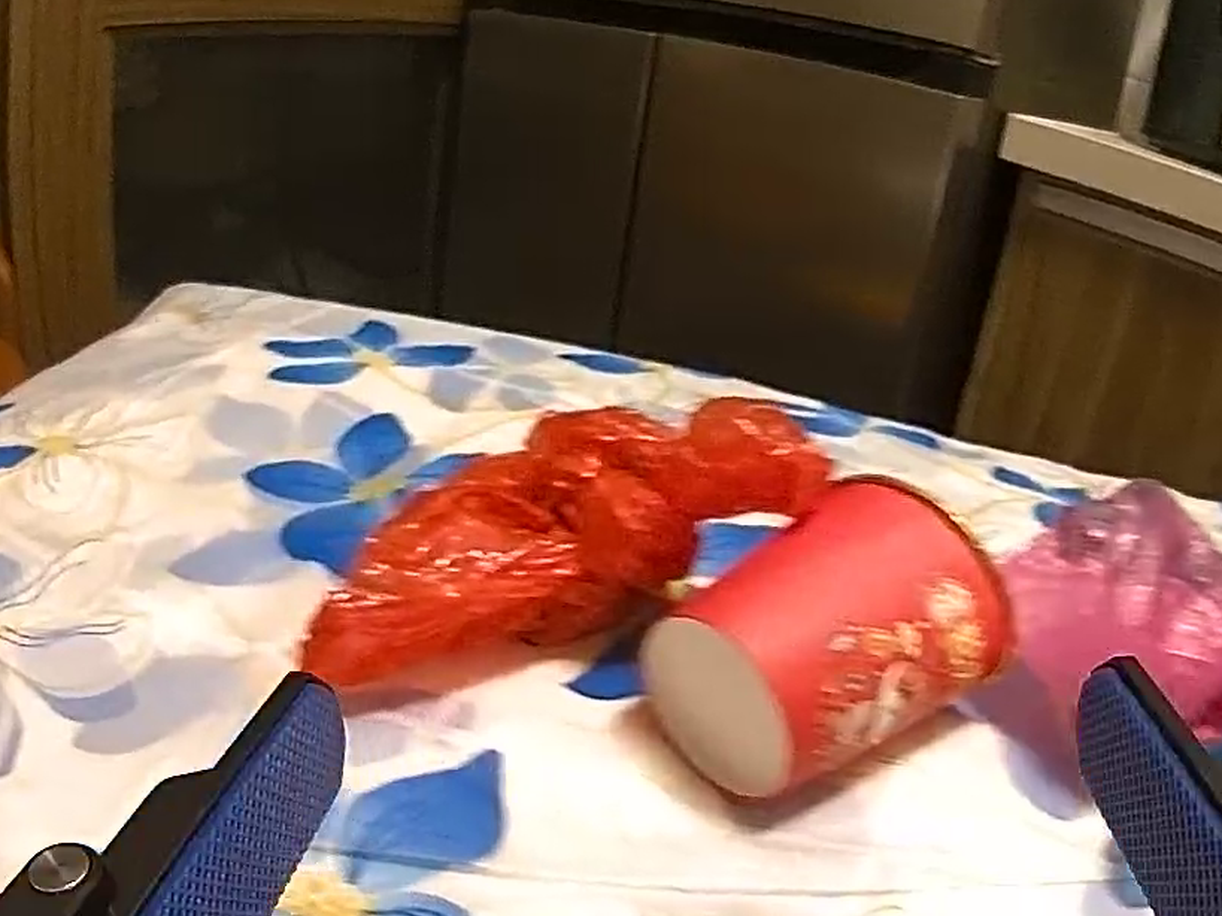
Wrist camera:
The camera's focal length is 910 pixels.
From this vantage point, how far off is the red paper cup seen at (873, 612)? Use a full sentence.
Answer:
In camera coordinates, the red paper cup seen at (873, 612) has a depth of 21.9 centimeters.
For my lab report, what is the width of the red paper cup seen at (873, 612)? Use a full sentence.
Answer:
A gripper closing on the red paper cup seen at (873, 612) needs an opening of about 5.9 centimeters.
